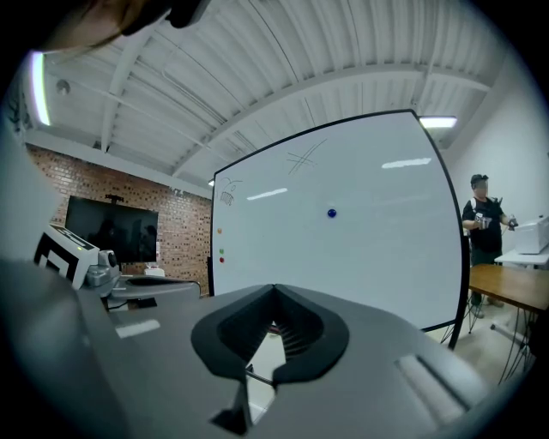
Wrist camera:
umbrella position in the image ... no umbrella visible
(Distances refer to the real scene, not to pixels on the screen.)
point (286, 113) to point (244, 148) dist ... 39.2 inches
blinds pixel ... not in this picture
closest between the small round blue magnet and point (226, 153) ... the small round blue magnet
